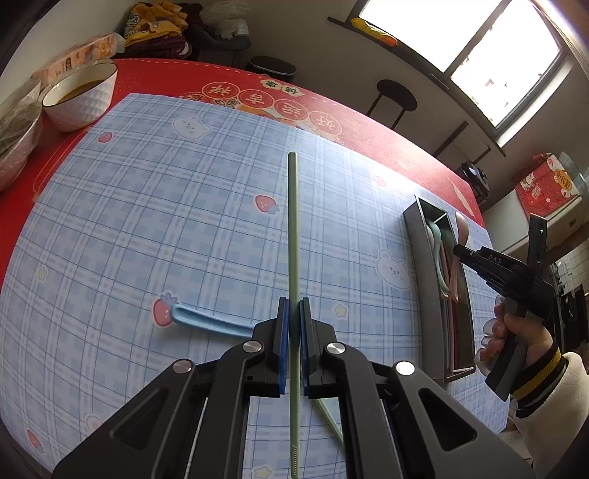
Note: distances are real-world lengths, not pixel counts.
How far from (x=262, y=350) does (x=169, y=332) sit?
0.436 feet

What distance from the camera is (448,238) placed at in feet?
1.082

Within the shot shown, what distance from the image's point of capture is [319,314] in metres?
0.221

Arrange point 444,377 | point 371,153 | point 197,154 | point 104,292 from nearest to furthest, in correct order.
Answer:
point 104,292
point 444,377
point 197,154
point 371,153

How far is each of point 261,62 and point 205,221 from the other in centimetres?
101.2

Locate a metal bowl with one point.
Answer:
(15, 136)

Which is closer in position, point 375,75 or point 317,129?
point 317,129

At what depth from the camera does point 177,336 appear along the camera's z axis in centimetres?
16.5

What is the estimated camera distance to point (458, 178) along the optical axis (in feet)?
1.938

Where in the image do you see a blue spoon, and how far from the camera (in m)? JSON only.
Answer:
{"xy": [206, 322], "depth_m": 0.173}

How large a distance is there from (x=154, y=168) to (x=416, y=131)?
4.835 ft

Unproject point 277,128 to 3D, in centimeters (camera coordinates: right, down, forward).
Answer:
(-2.6, -19.1, 33.6)

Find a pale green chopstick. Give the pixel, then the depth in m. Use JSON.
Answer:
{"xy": [293, 228], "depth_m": 0.136}

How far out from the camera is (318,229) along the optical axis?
268 millimetres

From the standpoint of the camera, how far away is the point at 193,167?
0.246 meters

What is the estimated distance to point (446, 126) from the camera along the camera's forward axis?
1.058 m

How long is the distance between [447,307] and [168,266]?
38.1 cm

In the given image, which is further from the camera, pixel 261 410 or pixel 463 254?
pixel 463 254

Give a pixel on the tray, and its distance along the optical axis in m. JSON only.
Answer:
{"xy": [423, 258], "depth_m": 0.286}

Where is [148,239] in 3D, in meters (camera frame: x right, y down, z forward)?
(-0.142, -0.005, 0.190)

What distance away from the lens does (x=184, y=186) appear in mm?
231
